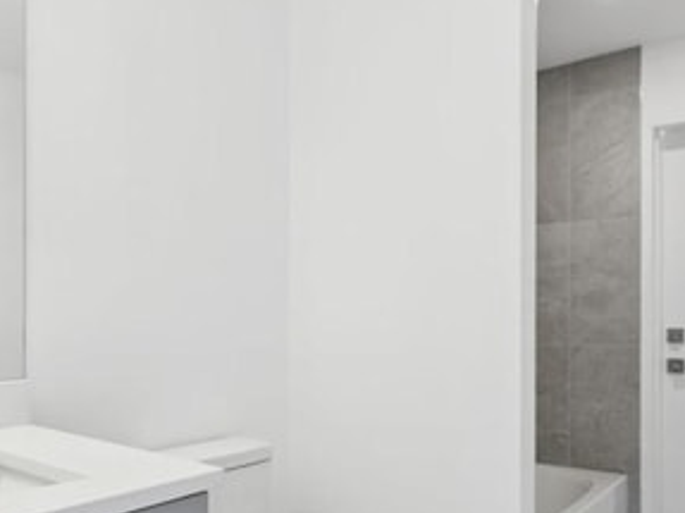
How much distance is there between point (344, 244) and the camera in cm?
224

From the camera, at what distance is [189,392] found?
1.96 meters

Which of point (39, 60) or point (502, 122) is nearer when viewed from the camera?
point (39, 60)

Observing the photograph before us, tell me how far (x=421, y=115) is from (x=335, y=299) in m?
0.62

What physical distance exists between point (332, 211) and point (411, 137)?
353mm

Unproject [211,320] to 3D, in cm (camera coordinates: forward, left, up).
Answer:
(205, 41, -20)

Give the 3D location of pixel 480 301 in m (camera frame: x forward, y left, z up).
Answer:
(1.94, -0.37, -0.13)

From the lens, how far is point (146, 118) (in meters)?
1.91

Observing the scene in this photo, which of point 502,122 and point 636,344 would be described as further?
point 636,344

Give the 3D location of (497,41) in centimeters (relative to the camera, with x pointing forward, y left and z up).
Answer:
(197, -40, 57)

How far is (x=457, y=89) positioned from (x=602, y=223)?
164cm

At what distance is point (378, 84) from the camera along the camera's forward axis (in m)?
2.20

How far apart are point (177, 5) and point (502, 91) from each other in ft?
3.15

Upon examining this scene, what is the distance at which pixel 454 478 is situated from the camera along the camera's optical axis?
76.2 inches

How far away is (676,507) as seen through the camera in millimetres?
3182

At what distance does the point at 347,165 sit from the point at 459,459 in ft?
3.21

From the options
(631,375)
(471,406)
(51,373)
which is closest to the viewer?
(51,373)

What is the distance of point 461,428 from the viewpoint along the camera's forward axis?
1935mm

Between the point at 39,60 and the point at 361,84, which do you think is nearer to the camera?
the point at 39,60

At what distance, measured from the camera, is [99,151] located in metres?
1.76

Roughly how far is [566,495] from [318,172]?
6.23 feet

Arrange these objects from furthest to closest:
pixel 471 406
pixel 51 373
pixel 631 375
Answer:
pixel 631 375 → pixel 471 406 → pixel 51 373

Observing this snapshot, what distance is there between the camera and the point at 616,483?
307cm
